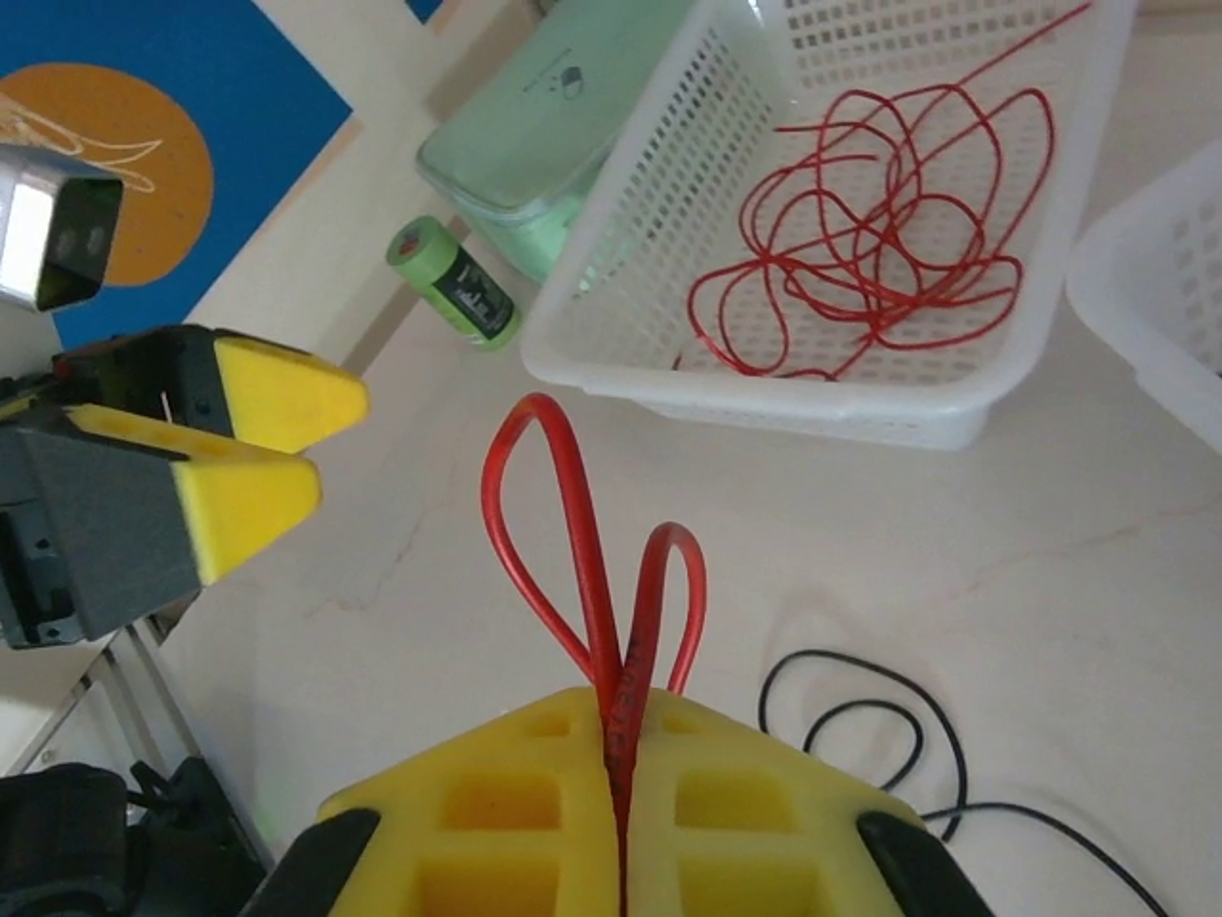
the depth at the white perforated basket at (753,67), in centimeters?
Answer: Approx. 52.8 cm.
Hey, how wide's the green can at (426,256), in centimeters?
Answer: Approx. 4.5 cm.
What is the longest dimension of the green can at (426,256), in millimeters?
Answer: Approx. 114 mm.
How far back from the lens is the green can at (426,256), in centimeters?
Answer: Approx. 53.6 cm.
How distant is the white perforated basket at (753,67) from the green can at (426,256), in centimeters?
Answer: Approx. 26.8 cm.
